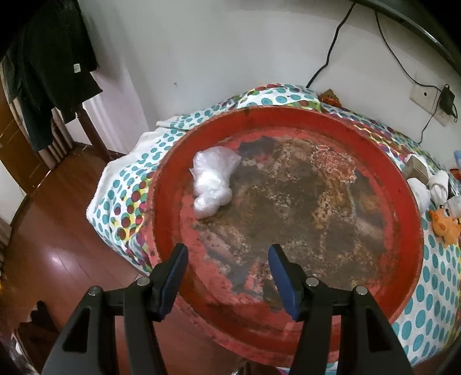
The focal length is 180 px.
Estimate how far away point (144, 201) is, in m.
0.342
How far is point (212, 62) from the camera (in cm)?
41.4
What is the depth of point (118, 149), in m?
1.127
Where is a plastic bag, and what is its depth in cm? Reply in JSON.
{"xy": [215, 164], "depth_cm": 17.5}
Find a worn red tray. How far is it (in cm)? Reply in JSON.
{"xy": [314, 188], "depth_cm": 19.6}
